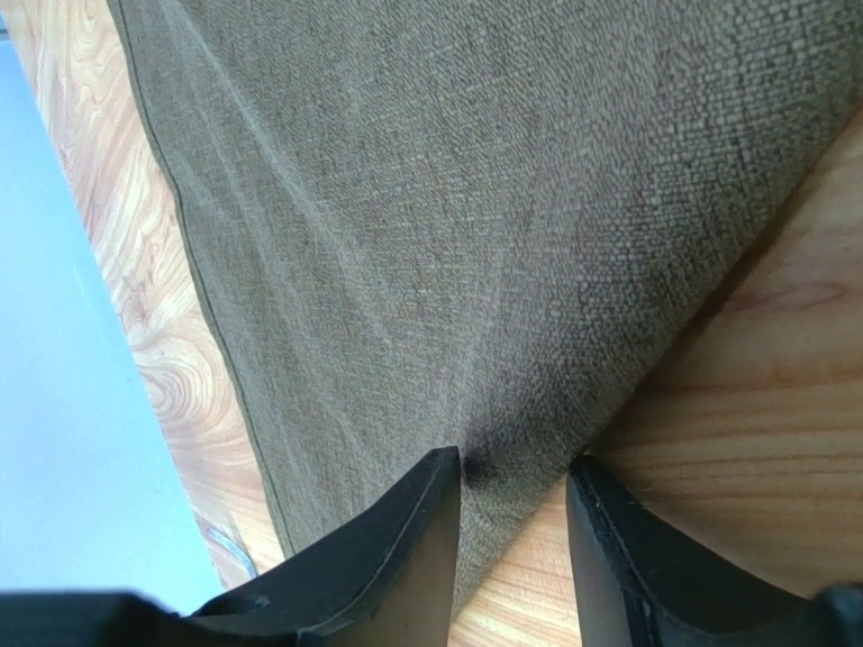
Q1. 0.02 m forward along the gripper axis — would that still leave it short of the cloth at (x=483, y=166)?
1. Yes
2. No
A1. 1.

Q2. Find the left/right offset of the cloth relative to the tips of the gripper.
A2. 0.007 m to the left

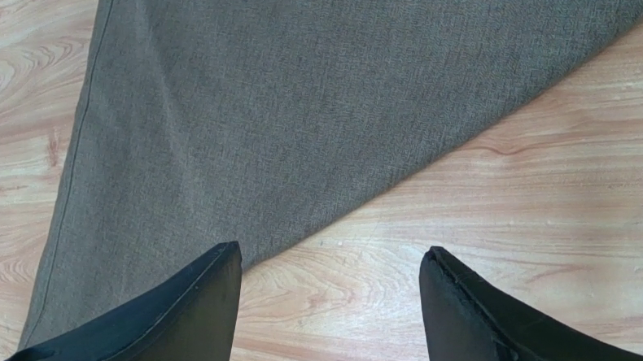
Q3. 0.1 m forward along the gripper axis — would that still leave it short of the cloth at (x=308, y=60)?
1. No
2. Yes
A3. 2.

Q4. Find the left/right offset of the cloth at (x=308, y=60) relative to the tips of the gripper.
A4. 0.014 m to the left

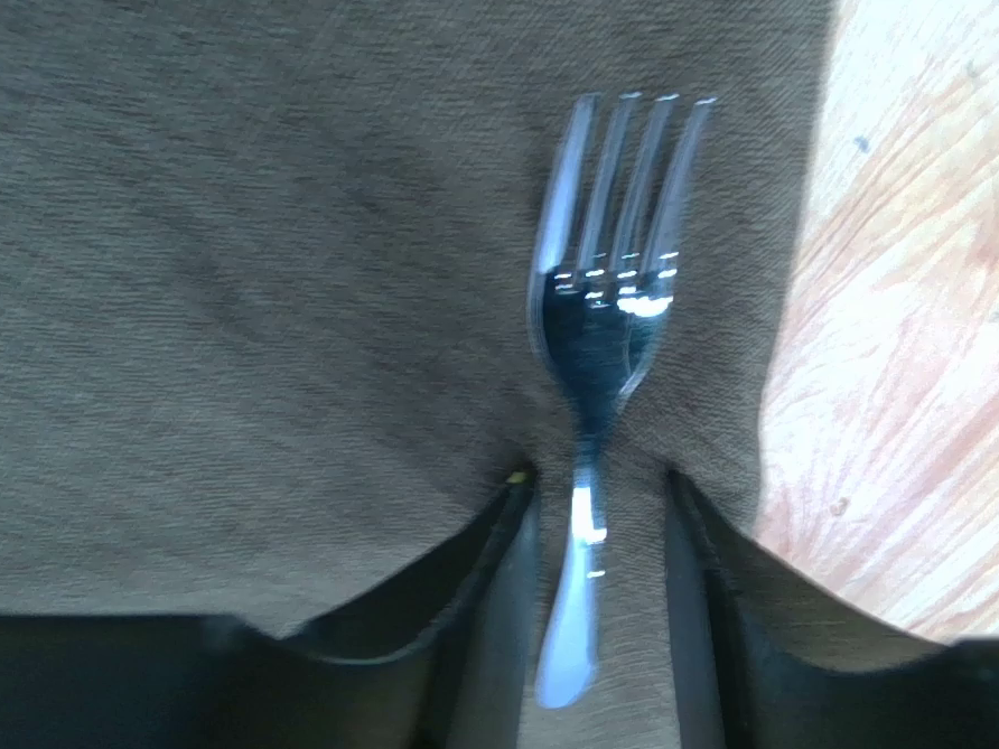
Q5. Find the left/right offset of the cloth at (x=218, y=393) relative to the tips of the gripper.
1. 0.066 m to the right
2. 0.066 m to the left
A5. 2.

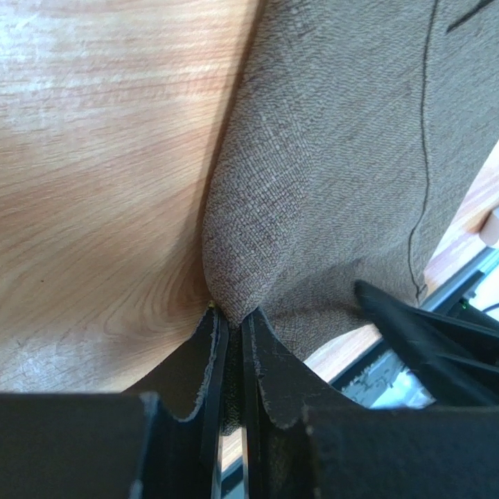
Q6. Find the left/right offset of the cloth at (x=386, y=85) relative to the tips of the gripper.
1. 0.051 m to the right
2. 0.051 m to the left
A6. 1.

